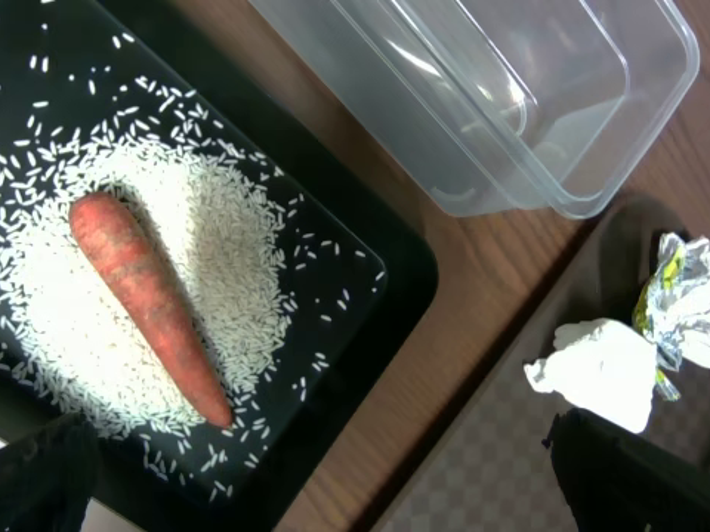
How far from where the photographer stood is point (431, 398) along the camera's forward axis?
30.0cm

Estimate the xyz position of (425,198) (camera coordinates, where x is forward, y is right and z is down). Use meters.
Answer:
(0.304, 0.043, -0.042)

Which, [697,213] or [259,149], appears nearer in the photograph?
[259,149]

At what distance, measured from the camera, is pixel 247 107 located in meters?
0.242

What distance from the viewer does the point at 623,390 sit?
0.972 ft

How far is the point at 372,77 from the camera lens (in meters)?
0.245

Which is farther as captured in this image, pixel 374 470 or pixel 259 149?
pixel 374 470

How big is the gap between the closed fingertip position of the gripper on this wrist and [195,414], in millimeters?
170

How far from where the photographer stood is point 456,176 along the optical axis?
265 mm

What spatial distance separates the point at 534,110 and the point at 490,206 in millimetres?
108

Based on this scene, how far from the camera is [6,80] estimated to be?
8.50 inches

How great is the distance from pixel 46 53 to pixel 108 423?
0.603 feet

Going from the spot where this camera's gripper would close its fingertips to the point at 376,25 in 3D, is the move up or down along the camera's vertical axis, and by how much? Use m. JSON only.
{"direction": "up", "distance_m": 0.139}

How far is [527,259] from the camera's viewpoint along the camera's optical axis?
0.334m

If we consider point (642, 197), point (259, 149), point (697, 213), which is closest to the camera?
point (259, 149)

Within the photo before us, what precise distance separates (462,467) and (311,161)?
0.207 meters

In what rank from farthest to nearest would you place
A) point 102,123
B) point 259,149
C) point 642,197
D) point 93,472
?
1. point 642,197
2. point 259,149
3. point 102,123
4. point 93,472

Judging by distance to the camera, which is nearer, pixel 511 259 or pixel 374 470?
pixel 374 470

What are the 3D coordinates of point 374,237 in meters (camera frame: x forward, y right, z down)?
(0.276, 0.011, -0.016)

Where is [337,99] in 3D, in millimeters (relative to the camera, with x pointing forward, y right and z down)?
(284, -11, -98)

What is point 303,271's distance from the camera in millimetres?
268

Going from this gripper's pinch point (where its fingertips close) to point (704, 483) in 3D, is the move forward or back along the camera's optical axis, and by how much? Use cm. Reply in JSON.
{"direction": "back", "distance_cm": 2.8}

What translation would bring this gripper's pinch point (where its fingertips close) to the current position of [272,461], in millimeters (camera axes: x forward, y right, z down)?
(158, -36, 71)

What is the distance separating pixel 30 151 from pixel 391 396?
232 mm

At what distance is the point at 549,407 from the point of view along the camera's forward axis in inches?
13.04

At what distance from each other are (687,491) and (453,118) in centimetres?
18.8

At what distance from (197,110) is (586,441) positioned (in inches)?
9.20
